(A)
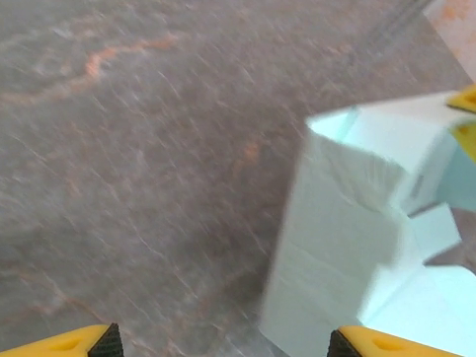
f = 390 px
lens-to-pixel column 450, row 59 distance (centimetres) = 66.4
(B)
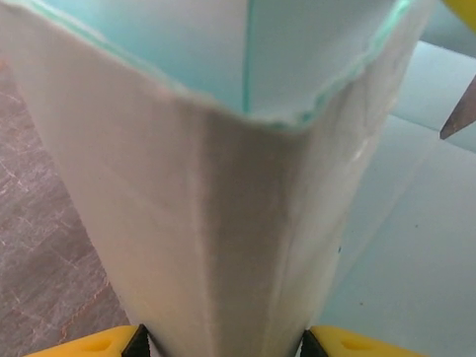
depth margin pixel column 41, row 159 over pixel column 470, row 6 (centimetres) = 10.5
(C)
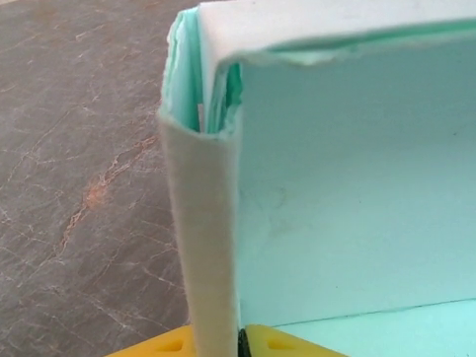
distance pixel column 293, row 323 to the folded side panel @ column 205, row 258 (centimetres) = 8.3
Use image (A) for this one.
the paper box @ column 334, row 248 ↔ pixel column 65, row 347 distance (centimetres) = 9.9
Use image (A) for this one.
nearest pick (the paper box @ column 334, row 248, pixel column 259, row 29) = paper box @ column 334, row 248
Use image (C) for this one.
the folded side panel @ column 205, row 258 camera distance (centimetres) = 4.8
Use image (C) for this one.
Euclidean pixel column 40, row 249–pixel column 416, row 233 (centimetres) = 14.0
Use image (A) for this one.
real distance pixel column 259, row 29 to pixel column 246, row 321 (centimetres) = 27.0
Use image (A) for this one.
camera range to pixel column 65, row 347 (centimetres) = 7.5
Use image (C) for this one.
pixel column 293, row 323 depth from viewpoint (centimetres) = 12.0
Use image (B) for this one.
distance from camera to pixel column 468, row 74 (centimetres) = 21.5
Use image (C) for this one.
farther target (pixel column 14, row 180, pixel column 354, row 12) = pixel column 14, row 180
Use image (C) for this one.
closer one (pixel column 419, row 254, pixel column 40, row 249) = pixel column 419, row 254
